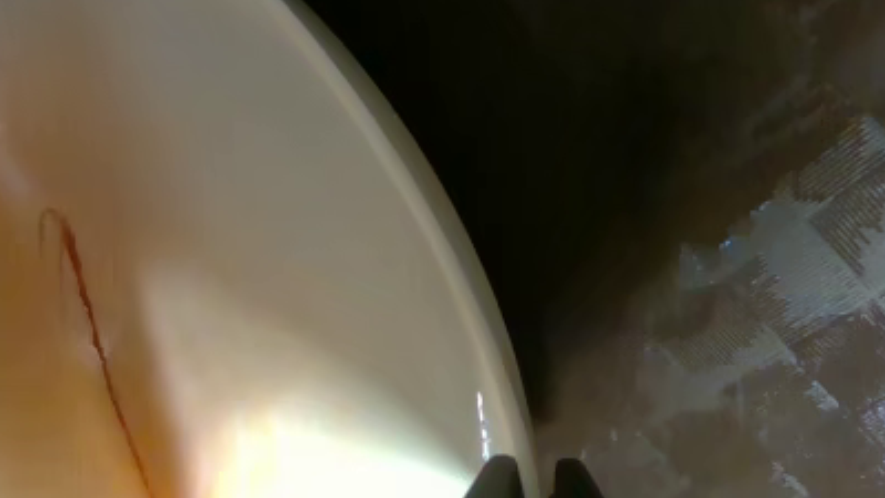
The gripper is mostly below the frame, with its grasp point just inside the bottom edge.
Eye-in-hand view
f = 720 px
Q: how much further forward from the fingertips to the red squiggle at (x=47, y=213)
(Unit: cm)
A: 2.6
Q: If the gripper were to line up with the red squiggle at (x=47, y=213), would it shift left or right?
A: left
